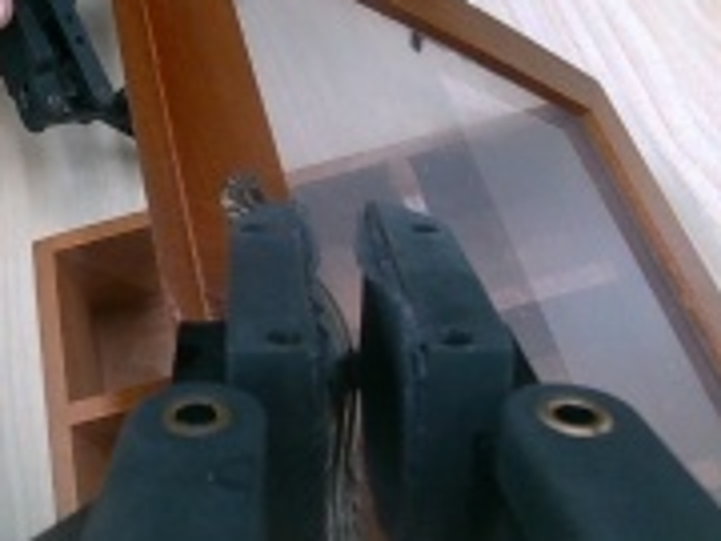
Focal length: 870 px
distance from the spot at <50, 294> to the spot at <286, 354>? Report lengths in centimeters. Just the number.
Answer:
22.0
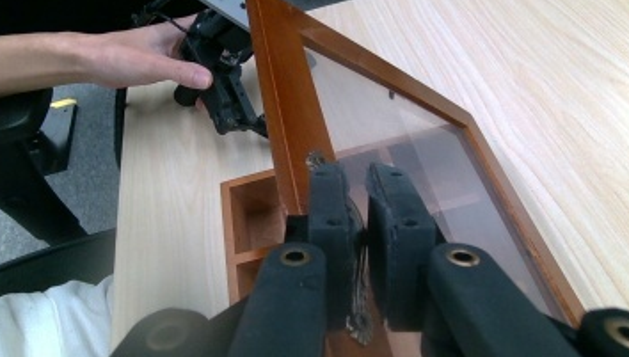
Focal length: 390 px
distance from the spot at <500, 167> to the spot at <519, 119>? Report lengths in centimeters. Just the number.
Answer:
9.3
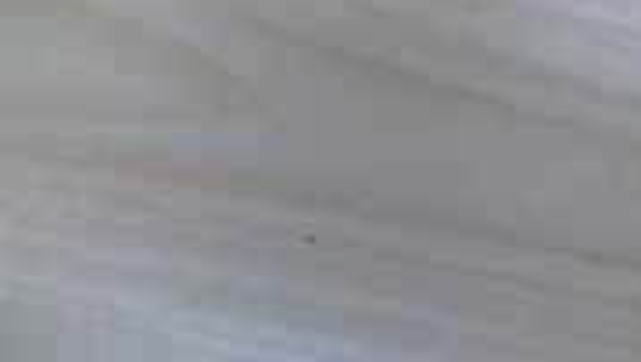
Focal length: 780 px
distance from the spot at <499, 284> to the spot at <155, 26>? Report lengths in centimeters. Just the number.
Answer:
7.1
